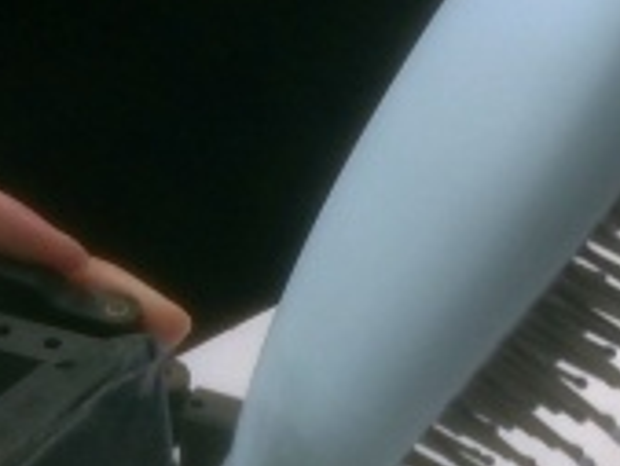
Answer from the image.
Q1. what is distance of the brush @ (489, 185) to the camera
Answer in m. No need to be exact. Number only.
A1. 0.08

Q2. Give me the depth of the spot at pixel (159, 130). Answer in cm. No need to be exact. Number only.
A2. 129

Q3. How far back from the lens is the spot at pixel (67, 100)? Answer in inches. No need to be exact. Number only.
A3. 48

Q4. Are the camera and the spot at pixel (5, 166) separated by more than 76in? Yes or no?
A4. No.

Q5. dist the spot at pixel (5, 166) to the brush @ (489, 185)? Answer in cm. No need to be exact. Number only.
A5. 120

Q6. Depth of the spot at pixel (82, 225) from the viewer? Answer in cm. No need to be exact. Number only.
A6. 126

